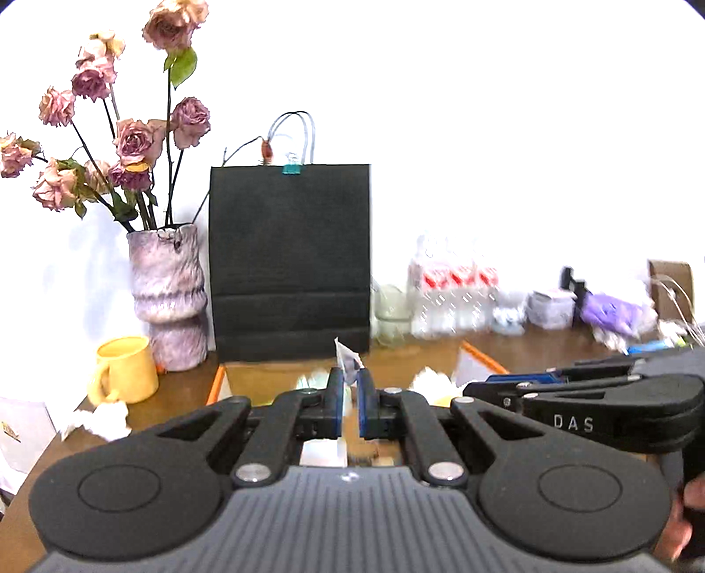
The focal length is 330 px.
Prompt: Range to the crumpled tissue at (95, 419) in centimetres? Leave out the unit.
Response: 30.6

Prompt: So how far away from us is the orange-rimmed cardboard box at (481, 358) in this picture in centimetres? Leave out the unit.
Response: 39.4

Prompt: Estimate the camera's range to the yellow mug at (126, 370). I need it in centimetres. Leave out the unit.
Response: 37.2

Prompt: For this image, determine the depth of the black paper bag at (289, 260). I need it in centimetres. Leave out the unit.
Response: 48.6

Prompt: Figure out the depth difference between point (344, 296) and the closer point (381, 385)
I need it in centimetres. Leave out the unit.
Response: 8.9

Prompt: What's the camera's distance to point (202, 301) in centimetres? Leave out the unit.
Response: 49.7

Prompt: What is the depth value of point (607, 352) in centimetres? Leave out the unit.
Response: 52.8

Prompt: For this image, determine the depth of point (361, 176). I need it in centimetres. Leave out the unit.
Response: 47.5

